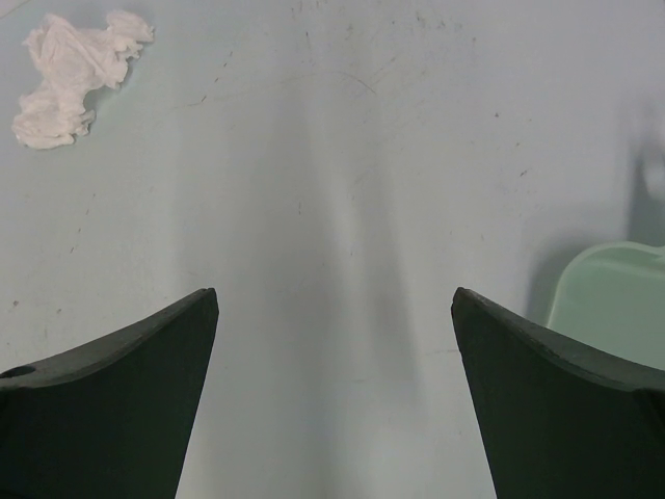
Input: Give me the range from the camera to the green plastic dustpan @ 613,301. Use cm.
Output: Estimated at 25.5 centimeters.
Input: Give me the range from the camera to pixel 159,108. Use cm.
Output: Estimated at 32.9 centimeters.
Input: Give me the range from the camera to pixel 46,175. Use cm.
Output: Estimated at 32.6 centimeters.
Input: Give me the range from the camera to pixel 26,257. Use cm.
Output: Estimated at 31.1 centimeters.
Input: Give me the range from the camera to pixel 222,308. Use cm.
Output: Estimated at 28.5 centimeters.
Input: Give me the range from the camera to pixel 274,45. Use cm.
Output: Estimated at 33.1 centimeters.
